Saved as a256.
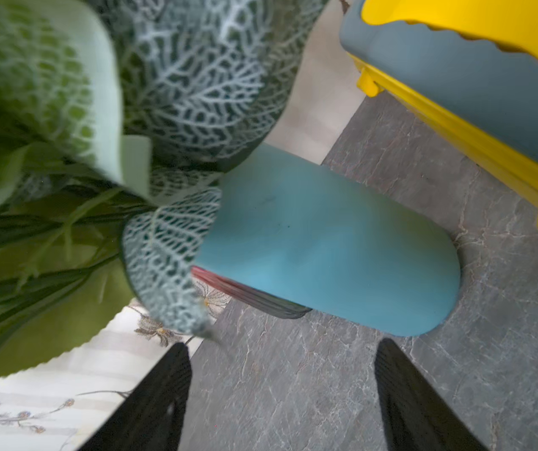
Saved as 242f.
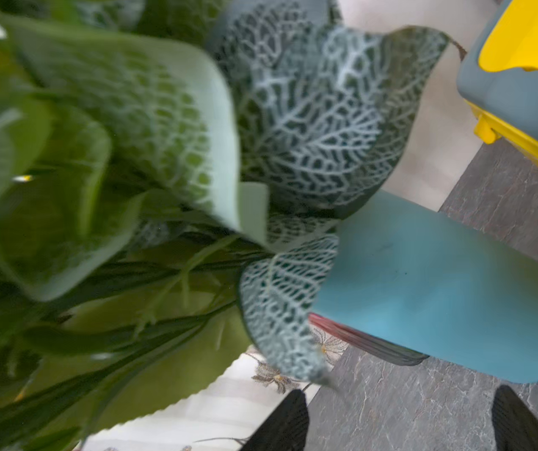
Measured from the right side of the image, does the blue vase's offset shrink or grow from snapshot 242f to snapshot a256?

grow

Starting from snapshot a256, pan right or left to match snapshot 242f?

left

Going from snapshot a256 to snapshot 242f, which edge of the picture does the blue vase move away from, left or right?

left

